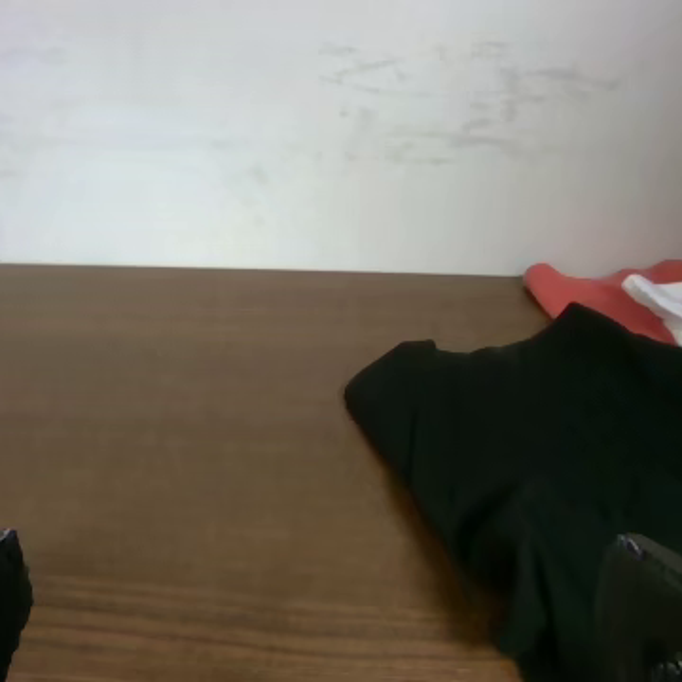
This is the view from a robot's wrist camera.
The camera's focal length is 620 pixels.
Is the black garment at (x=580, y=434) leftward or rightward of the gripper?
That's right.
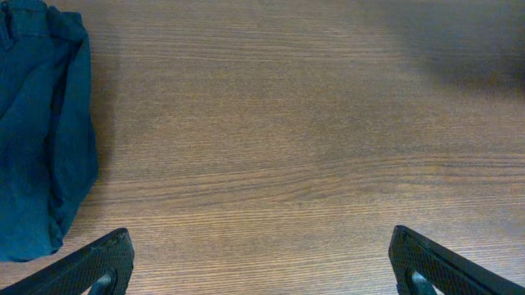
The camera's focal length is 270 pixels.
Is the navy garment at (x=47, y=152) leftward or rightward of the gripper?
That's left.
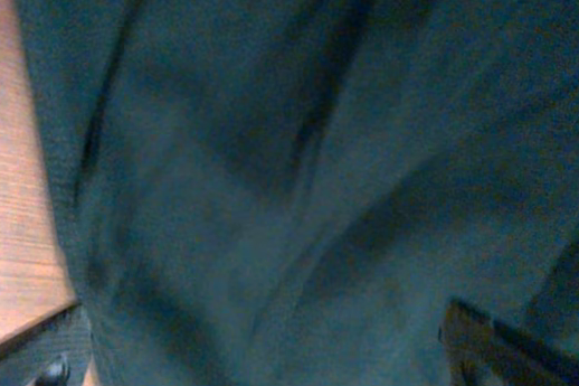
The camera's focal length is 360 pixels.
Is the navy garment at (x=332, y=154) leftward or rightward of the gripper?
That's right.
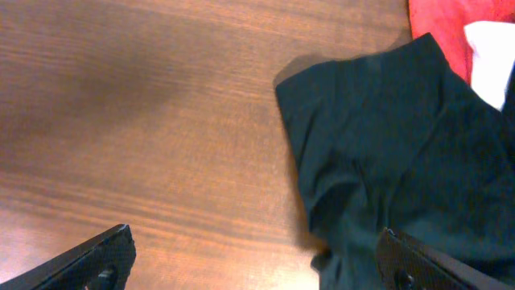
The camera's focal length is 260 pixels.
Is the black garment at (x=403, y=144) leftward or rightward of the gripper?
That's right.
